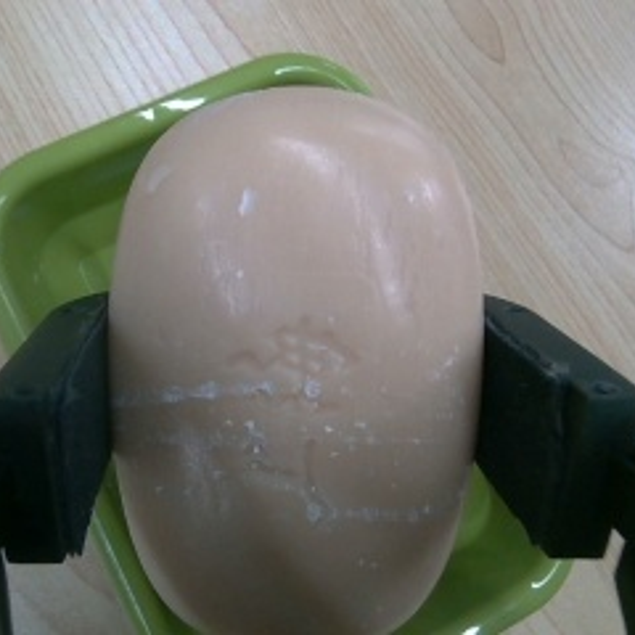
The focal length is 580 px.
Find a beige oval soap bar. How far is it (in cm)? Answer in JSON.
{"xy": [297, 318], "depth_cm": 7.8}
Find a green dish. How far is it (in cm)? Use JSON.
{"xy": [48, 205], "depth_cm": 12.1}
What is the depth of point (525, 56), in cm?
17.0
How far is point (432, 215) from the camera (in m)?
0.082
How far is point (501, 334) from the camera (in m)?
0.086
